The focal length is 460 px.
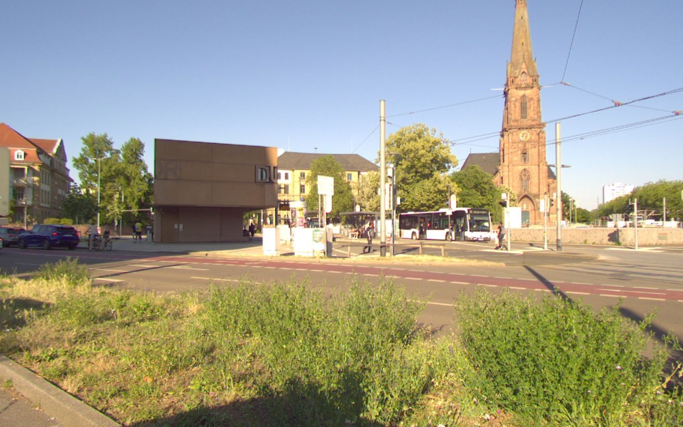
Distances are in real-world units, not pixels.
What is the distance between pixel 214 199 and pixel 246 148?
4550 millimetres

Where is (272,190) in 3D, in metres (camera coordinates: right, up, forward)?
(-5.47, 1.77, 36.58)

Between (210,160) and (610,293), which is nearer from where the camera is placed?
(610,293)

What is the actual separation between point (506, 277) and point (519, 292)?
2.90 metres

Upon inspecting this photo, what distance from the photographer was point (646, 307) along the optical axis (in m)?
8.22

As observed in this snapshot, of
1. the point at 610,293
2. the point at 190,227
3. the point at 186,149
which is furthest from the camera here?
the point at 190,227

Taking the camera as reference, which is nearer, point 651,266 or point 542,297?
point 542,297

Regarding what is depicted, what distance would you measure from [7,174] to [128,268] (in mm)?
6403

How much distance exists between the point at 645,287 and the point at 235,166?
2955 centimetres

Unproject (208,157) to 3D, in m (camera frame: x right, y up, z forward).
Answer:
(-10.06, 4.13, 34.80)

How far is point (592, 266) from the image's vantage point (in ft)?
58.0

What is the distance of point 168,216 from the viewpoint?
1459 inches

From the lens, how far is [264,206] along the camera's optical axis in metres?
36.2

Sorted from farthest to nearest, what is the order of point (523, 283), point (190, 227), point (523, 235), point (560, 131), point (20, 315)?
point (523, 235) > point (190, 227) > point (560, 131) > point (523, 283) > point (20, 315)

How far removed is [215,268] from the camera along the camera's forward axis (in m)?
16.2

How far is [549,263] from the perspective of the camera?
761 inches

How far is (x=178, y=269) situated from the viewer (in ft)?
54.2

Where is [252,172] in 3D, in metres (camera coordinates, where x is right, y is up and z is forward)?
(-6.98, 3.19, 35.98)

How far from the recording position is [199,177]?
3450 centimetres

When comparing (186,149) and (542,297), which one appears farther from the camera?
(186,149)

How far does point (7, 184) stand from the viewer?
443 inches

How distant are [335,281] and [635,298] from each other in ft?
22.8

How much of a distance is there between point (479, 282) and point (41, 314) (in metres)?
9.55
